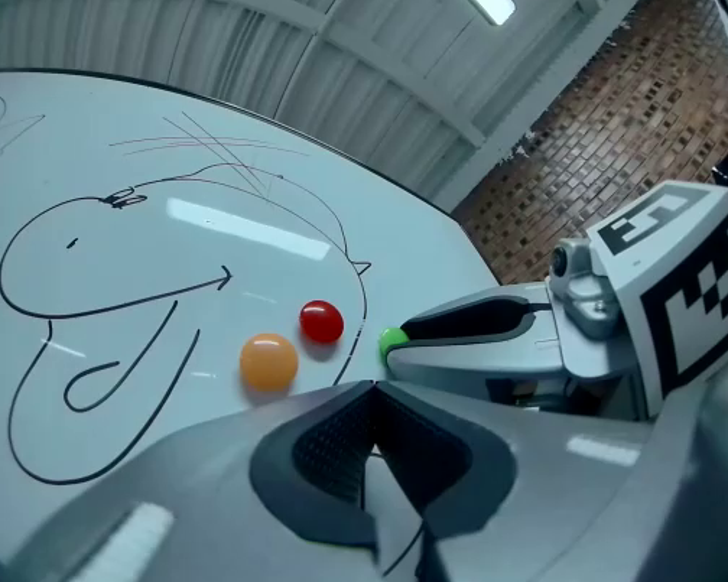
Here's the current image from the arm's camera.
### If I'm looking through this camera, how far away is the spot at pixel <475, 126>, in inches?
roughly 50.5 inches

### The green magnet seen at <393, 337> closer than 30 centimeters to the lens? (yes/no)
yes

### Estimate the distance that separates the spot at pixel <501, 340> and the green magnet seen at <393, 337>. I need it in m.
roughly 0.071 meters

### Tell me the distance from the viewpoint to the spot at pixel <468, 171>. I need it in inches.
roughly 54.7 inches

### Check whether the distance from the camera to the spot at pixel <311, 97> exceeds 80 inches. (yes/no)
no

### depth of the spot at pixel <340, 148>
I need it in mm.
roughly 1358 millimeters

